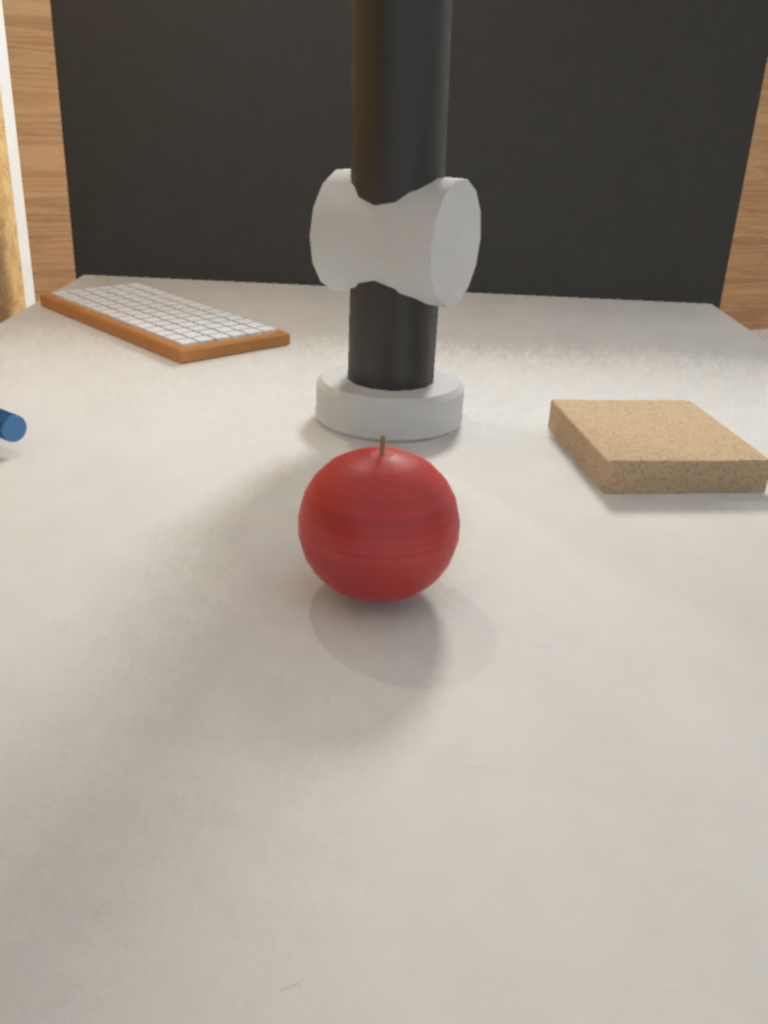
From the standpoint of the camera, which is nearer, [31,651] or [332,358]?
[31,651]

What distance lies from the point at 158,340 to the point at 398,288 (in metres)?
0.32

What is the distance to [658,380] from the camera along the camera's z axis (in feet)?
2.96

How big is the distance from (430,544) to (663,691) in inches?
5.01

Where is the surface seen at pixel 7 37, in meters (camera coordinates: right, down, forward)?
(-1.135, -1.431, 2.796)

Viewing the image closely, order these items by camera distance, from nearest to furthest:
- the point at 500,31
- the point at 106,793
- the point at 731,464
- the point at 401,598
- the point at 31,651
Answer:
the point at 106,793, the point at 31,651, the point at 401,598, the point at 731,464, the point at 500,31

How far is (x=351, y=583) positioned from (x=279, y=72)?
913mm

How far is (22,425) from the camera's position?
2.135 feet

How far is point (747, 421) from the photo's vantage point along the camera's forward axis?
0.80 meters

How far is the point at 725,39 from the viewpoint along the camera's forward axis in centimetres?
112.8

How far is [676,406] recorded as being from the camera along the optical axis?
0.74 m

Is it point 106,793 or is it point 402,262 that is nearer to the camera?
point 106,793

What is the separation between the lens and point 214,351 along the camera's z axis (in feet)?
2.95

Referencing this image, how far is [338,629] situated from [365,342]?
308mm

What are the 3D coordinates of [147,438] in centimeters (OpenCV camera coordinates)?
(-17.7, -5.5, 69.5)

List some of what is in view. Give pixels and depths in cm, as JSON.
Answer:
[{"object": "box", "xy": [656, 447], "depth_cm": 65.3}]

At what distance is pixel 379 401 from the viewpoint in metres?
0.69

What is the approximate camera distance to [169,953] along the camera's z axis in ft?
0.94
